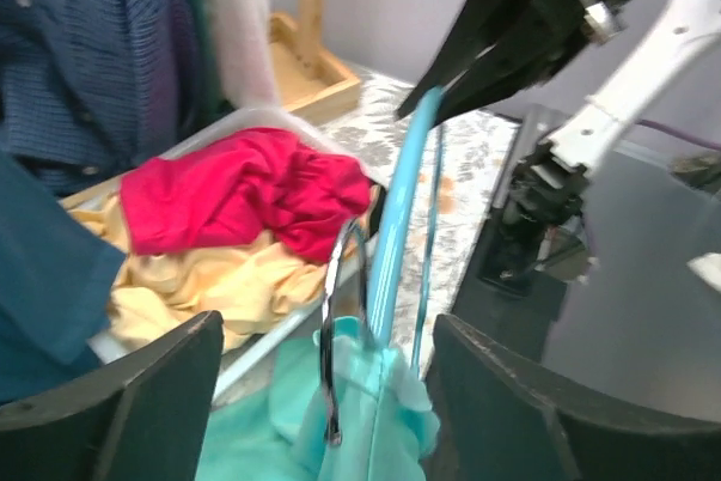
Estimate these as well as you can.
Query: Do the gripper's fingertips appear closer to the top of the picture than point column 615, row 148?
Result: No.
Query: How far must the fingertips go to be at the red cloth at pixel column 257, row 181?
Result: The separation between the fingertips and the red cloth measures 33.5 cm.
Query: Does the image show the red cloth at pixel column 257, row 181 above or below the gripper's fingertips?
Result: In the image, the red cloth at pixel column 257, row 181 is above the gripper's fingertips.
